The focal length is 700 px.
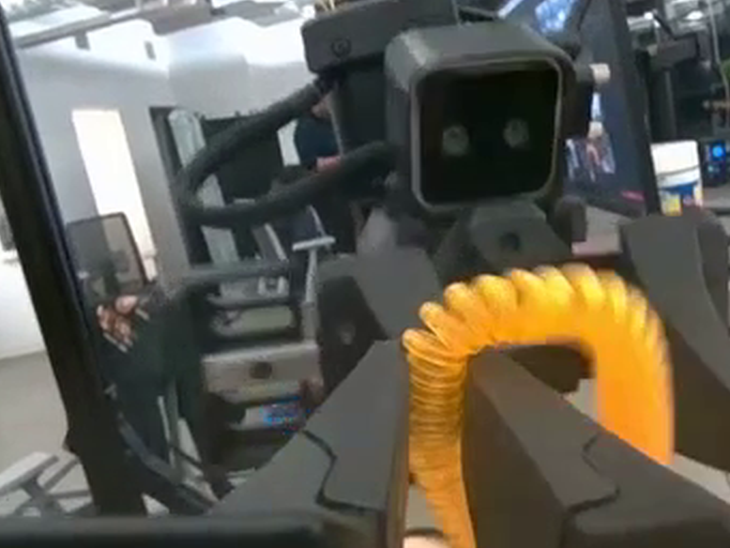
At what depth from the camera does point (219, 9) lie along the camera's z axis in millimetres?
5460

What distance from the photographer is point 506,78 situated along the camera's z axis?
19.1 cm

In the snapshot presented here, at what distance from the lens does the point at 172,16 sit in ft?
17.802

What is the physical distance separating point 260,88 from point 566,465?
5.813 m

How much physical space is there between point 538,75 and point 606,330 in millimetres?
107

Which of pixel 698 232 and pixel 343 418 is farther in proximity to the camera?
pixel 698 232

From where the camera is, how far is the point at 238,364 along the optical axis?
19.4 cm

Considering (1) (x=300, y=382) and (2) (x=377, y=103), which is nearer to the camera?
(1) (x=300, y=382)

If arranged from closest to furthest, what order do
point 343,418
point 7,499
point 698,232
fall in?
point 343,418, point 698,232, point 7,499

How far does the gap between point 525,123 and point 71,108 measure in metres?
5.708

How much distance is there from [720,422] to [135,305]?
173.5 cm

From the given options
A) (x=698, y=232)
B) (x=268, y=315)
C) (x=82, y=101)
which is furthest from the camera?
(x=82, y=101)

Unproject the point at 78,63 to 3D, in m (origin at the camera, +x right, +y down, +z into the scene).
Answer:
(-2.204, -1.622, 5.276)

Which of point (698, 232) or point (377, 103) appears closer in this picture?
point (698, 232)

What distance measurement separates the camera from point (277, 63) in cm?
560.9

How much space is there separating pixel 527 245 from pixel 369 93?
93 millimetres

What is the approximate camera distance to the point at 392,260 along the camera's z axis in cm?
18.2

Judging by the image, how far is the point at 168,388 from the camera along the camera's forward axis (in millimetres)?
1627

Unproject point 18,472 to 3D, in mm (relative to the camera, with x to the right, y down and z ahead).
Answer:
(-955, 544, 1920)

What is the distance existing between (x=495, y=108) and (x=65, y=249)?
50.5 centimetres

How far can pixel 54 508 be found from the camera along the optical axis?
206.3 centimetres

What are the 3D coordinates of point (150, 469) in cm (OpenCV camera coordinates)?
(-19.3, 17.6, 63.1)

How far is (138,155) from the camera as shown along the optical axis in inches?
215.42
